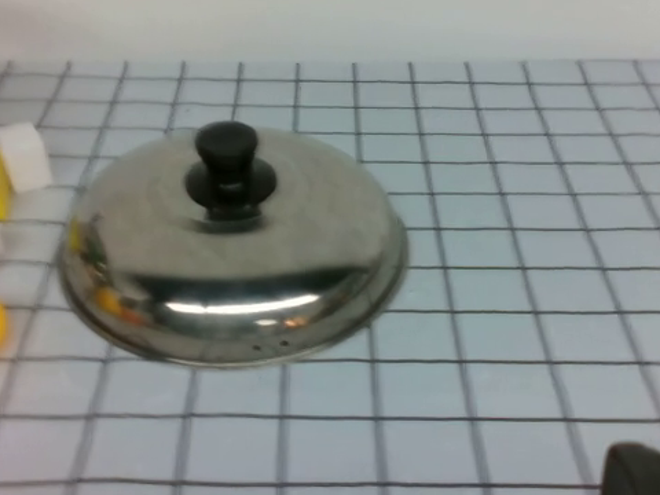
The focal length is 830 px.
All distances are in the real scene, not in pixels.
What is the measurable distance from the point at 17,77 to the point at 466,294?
1.396 feet

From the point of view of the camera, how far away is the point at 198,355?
448mm

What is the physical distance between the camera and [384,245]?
1.640 ft

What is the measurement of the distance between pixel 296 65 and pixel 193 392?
1.226ft

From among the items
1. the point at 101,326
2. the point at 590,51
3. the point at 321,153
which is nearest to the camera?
the point at 101,326

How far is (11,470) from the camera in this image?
39.8 cm

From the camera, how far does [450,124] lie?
65.4 cm

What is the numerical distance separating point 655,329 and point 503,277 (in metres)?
0.09

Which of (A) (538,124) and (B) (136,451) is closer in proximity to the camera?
(B) (136,451)

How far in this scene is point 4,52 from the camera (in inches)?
28.39

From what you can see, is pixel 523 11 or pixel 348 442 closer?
pixel 348 442

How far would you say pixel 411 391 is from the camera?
0.44 m

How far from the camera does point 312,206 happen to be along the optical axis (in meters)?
0.49

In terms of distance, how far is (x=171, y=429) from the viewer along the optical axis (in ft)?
1.37

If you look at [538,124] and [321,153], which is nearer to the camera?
[321,153]

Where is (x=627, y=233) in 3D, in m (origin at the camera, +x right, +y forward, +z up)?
(0.195, 0.551, 0.009)

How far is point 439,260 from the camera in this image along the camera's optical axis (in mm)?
524

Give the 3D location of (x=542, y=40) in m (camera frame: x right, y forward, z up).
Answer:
(0.185, 0.739, 0.180)

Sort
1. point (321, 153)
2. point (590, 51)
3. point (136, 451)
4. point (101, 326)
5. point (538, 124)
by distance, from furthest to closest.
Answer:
point (590, 51), point (538, 124), point (321, 153), point (101, 326), point (136, 451)

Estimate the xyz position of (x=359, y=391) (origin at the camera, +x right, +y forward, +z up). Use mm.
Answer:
(16, 438, -76)

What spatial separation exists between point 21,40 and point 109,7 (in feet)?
0.27

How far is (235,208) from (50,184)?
172mm

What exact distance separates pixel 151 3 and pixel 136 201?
0.27 meters
